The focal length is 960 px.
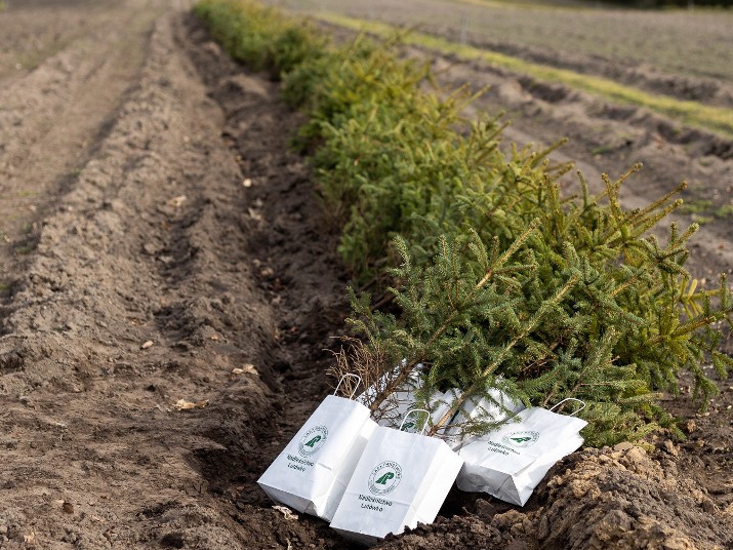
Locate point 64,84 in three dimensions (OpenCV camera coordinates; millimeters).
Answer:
(-5118, -3218, 16217)

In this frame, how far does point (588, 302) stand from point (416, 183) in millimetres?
2318

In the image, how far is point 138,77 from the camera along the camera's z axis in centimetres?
1743

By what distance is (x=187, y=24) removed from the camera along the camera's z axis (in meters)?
30.9

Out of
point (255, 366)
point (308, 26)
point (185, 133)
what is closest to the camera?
point (255, 366)

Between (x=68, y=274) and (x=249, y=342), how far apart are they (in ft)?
5.24

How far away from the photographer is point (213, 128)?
1285 centimetres

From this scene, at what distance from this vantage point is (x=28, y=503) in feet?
13.2

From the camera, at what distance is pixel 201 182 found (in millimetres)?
9994

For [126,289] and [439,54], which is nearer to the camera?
[126,289]

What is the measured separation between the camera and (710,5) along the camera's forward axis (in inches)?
1620

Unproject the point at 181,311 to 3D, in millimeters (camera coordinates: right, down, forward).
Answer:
(-1271, 251, 6599)

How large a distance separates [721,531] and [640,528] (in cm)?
52

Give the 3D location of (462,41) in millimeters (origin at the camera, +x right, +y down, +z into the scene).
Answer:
(2531, -6127, 25229)

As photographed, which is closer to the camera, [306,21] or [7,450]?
[7,450]

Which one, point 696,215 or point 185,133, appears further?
point 185,133

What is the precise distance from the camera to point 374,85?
385 inches

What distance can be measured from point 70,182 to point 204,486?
610cm

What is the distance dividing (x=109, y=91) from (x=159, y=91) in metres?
1.26

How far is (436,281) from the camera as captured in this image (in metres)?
4.78

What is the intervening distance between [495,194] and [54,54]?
56.7ft

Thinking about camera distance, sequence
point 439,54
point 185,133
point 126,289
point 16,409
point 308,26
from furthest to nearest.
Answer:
point 439,54 → point 308,26 → point 185,133 → point 126,289 → point 16,409

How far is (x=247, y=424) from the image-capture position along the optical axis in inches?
202
